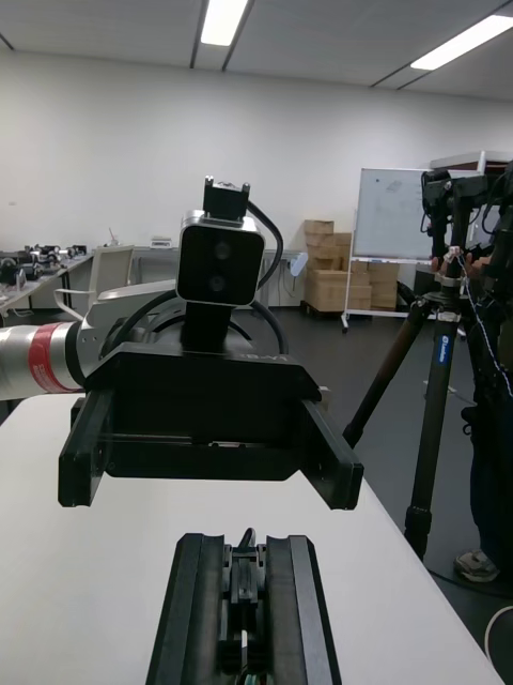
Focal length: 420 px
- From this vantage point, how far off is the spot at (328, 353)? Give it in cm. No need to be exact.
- 384 centimeters
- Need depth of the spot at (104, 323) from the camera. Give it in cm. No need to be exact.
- 40 centimeters
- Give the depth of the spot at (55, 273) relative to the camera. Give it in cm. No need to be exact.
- 318 centimeters
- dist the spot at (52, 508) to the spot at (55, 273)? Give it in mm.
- 2885 millimeters
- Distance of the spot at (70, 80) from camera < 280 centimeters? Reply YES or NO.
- NO
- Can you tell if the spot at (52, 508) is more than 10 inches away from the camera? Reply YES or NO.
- YES
